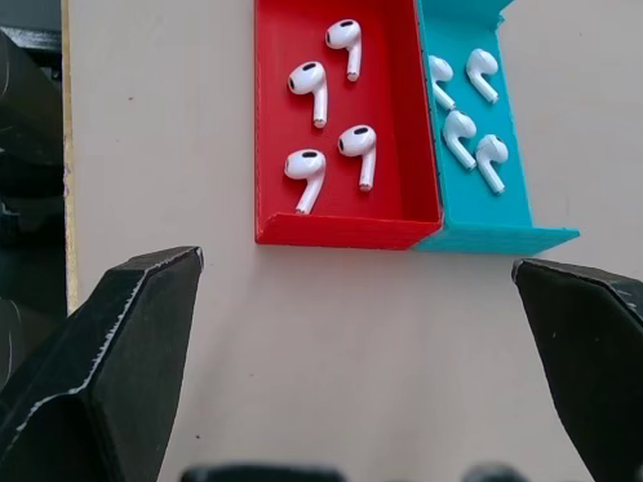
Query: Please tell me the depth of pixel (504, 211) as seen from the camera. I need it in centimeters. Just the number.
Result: 26.0
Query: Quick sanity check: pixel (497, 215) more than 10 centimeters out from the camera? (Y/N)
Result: Y
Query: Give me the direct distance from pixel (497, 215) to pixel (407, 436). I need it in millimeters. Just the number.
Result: 119
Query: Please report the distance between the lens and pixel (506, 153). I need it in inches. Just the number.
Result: 10.4
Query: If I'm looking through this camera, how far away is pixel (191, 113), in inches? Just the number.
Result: 9.0
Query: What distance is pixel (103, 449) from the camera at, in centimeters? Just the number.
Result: 6.0
